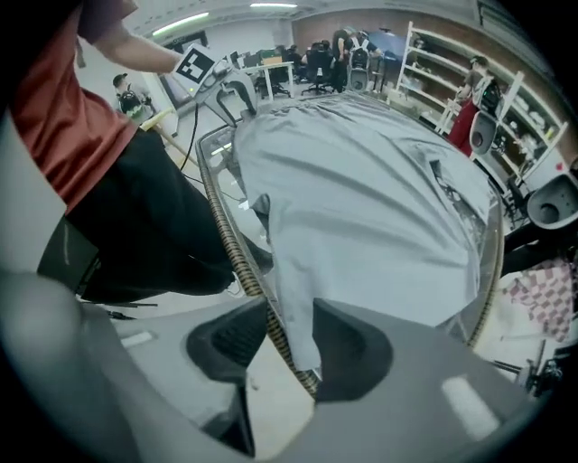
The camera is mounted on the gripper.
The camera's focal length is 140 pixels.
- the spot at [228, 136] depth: 28 centimetres
